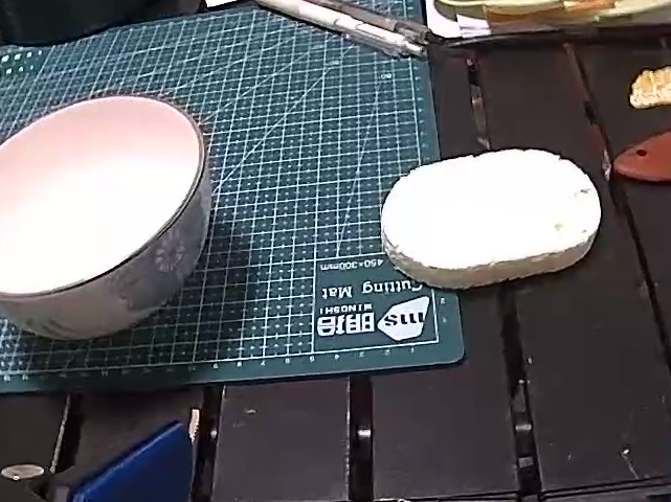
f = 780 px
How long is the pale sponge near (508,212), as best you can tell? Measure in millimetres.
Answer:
Roughly 95mm
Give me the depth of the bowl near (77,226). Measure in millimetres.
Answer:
Roughly 298mm
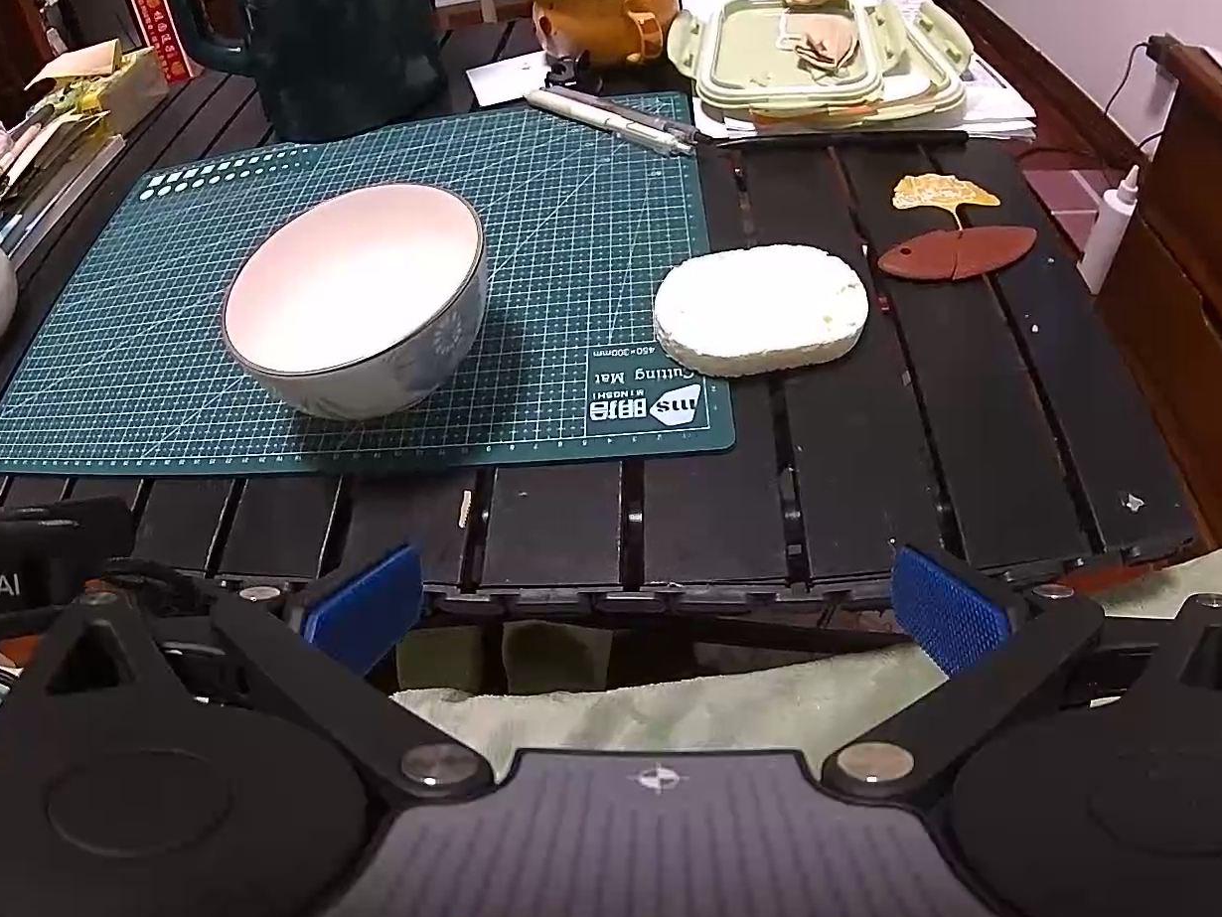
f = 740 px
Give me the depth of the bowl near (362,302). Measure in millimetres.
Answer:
Roughly 295mm
